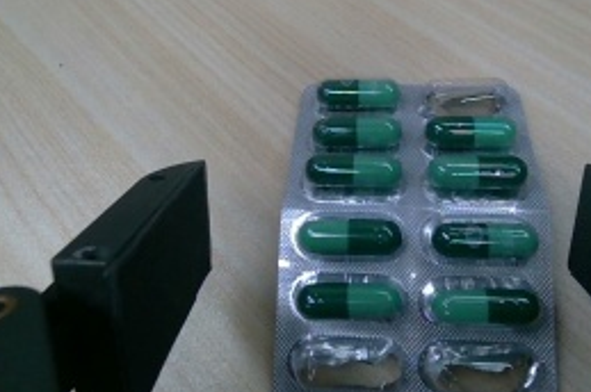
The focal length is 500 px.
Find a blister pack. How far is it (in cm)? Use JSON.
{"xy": [414, 322], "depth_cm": 10.0}
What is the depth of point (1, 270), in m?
0.118
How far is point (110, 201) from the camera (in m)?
0.124
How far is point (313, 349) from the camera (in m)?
0.102
